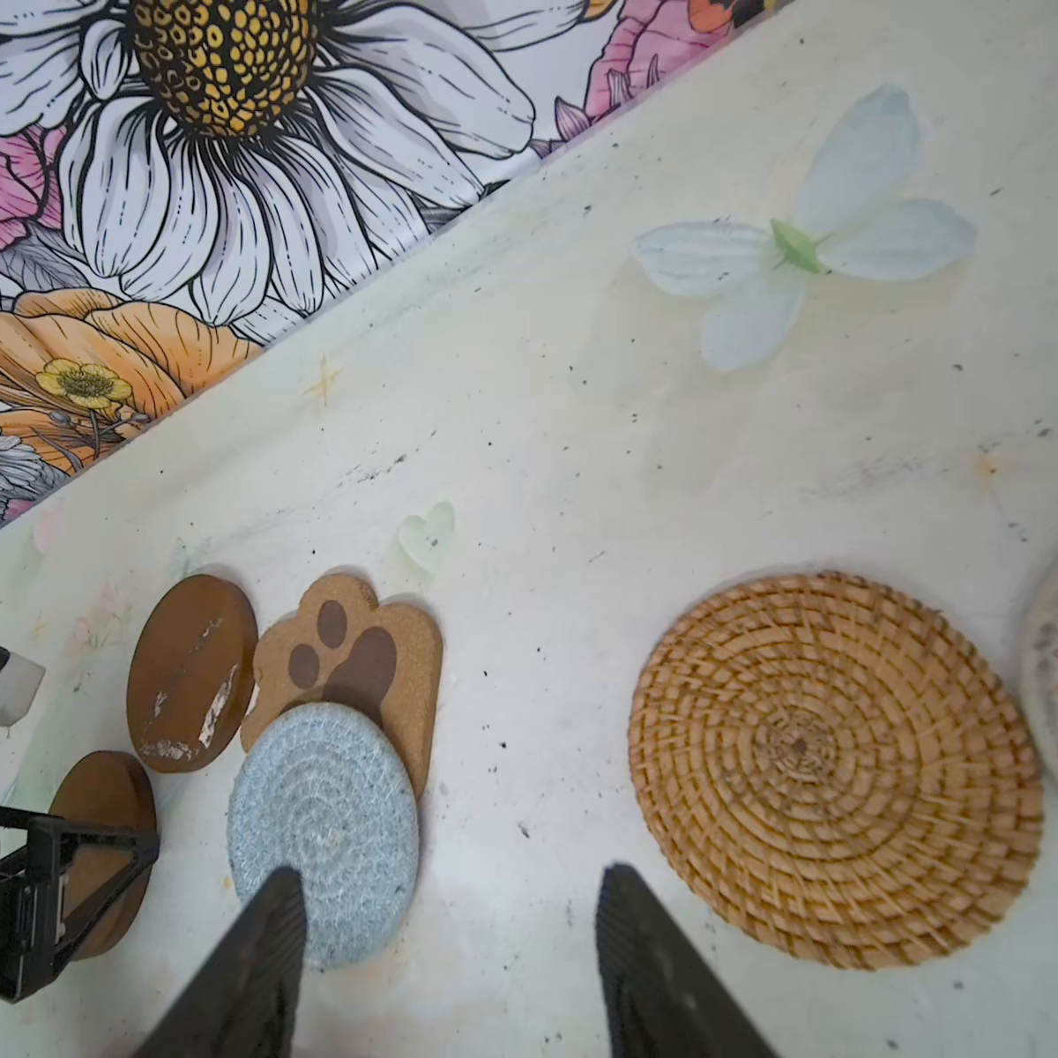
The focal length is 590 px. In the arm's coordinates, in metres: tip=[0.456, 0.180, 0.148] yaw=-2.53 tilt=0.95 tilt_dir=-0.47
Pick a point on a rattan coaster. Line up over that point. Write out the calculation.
Rattan coaster: pixel (829, 770)
Where the gripper would land: (661, 834)
Error right in the picture ≈ 0.052 m
Error up in the picture ≈ 0.018 m
Picture right, in the arm's axes = (cos(yaw), sin(yaw)) = (cos(-2.53), sin(-2.53)) = (-0.819, -0.574)
Picture up, in the arm's axes = (-sin(yaw), cos(yaw)) = (0.574, -0.819)
Move = error right × picture right + error up × picture up = 0.052 × (-0.819, -0.574) + 0.018 × (0.574, -0.819) = (-0.032, -0.045) m
Target = tip + move = (0.456, 0.180) + (-0.032, -0.045) = (0.424, 0.135) m
Distance to move = √((-0.032)² + (-0.045)²) = 0.055 m
Lined up to begin with (within 0.02 m)? 0.055 ≥ 0.02, so no
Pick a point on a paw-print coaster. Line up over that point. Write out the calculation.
Paw-print coaster: pixel (353, 659)
Where the gripper would land: (661, 834)
Error right in the picture ≈ -0.138 m
Error up in the picture ≈ 0.069 m
Picture right, in the arm's axes = (cos(yaw), sin(yaw)) = (cos(-2.53), sin(-2.53)) = (-0.819, -0.574)
Picture up, in the arm's axes = (-sin(yaw), cos(yaw)) = (0.574, -0.819)
Move = error right × picture right + error up × picture up = -0.138 × (-0.819, -0.574) + 0.069 × (0.574, -0.819) = (0.153, 0.023) m
Target = tip + move = (0.456, 0.180) + (0.153, 0.023) = (0.609, 0.203) m
Distance to move = √(0.153² + 0.023²) = 0.155 m
Lined up to begin with (within 0.02 m)? 0.155 ≥ 0.02, so no
